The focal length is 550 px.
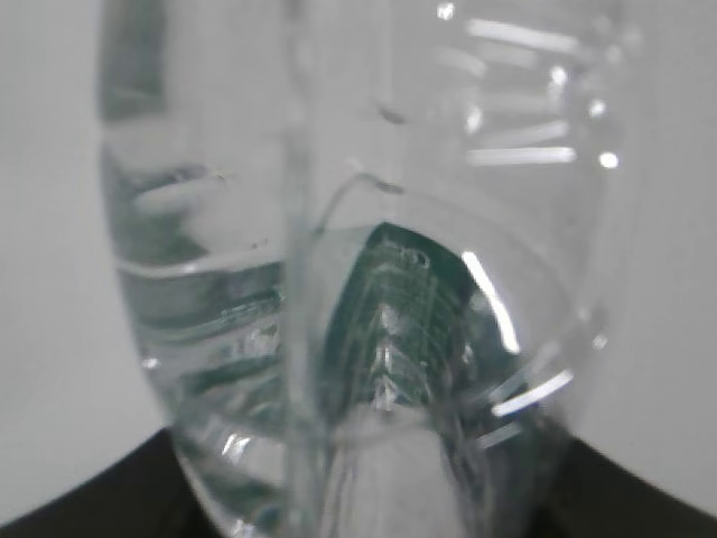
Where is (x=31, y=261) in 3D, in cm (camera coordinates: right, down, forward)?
(-16.4, 0.6, 27.6)

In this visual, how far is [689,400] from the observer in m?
0.303

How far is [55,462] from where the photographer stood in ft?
0.992

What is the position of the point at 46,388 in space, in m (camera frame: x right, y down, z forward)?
(-0.166, 0.074, 0.293)

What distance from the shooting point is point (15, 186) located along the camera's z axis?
0.861ft

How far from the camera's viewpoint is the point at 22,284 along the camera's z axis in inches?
10.68

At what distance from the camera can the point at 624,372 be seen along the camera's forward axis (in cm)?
30.6

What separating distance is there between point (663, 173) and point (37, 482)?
37.6 cm

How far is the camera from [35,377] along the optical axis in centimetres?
28.4

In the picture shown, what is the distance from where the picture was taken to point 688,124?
307 millimetres

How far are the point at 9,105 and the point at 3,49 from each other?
25 mm

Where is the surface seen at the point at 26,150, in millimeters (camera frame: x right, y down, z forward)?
(-162, -48, 269)

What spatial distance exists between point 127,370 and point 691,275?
0.354 m

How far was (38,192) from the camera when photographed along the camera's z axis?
278 millimetres

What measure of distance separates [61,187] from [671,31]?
344 mm

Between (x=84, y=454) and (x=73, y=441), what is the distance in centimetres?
1.7

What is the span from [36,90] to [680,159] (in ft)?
1.115

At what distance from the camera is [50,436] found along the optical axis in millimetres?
298
